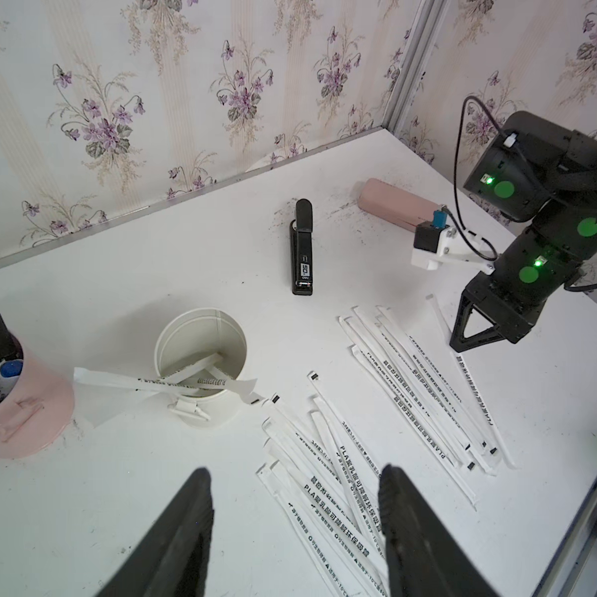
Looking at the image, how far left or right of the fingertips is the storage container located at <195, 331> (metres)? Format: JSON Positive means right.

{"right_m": -0.126}

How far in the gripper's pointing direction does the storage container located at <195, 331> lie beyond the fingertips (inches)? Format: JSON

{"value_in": 10.5}

